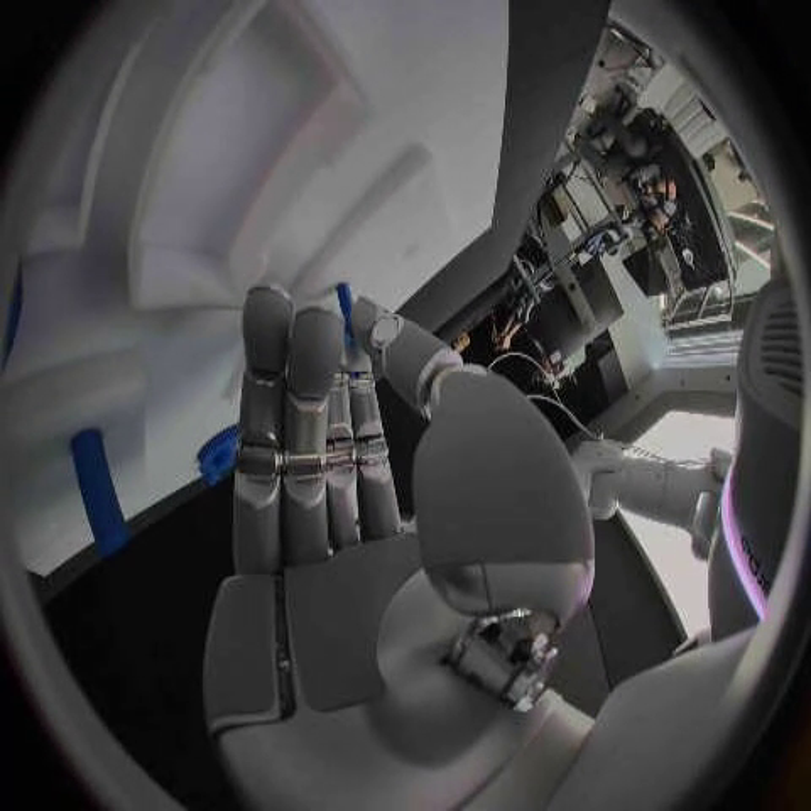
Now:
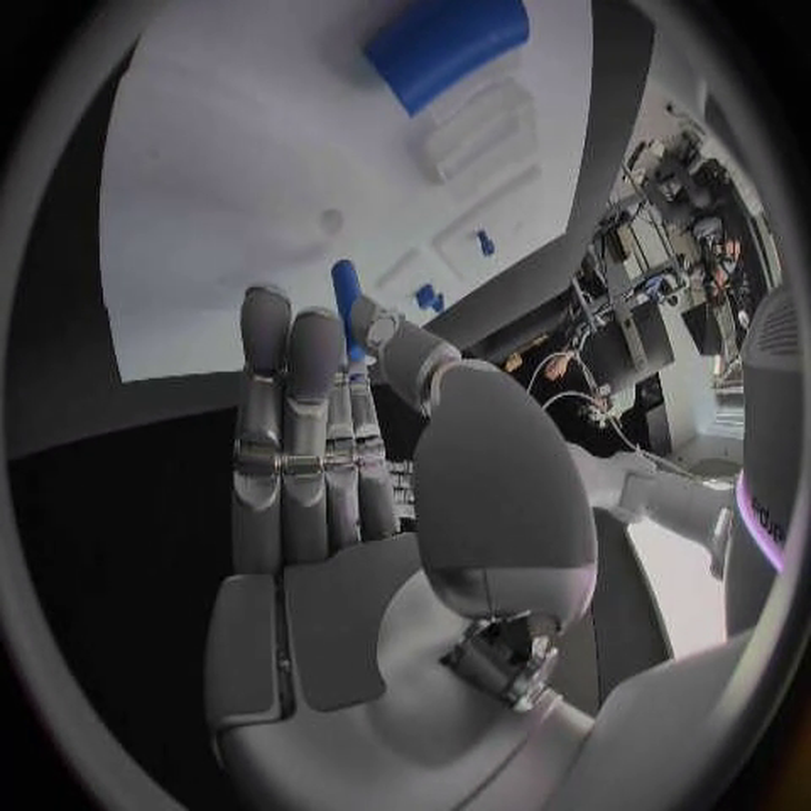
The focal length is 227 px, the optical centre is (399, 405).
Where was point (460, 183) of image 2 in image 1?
[265, 241]
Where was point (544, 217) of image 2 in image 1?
[457, 217]
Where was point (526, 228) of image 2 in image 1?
[431, 241]
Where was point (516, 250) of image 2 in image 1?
[425, 268]
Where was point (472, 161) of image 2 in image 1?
[265, 197]
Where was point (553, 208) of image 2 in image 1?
[469, 202]
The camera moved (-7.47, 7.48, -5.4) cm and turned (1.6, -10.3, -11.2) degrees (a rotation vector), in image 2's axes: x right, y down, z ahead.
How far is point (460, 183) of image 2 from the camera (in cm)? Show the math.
Match in image 1: (265, 241)
Lens distortion: too large to triangulate
Estimated depth ≈ 13.7 cm
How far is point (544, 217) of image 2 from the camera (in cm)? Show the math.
Match in image 1: (457, 217)
Lens distortion: too large to triangulate
Estimated depth ≈ 20.1 cm
